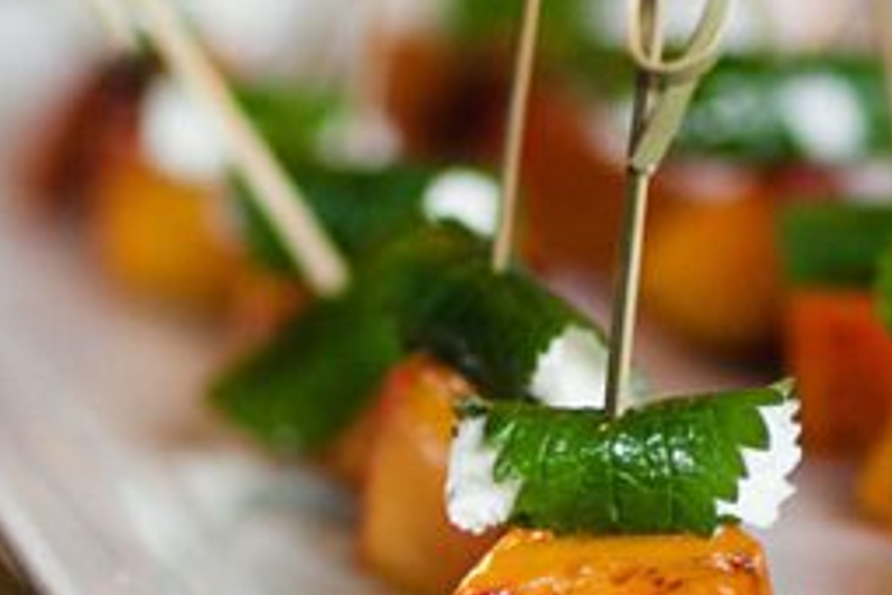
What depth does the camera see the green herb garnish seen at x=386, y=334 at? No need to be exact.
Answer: Approx. 63 centimeters
